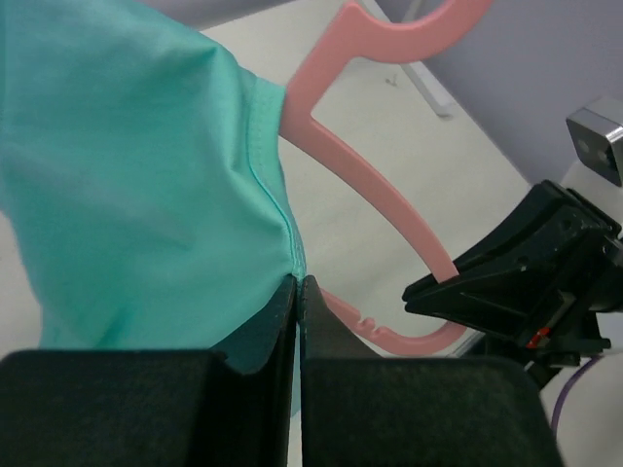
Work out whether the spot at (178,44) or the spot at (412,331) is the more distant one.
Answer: the spot at (412,331)
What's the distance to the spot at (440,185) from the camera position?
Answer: 26.7 inches
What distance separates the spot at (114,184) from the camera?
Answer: 7.5 inches
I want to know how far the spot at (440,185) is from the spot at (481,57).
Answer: 10.9 inches
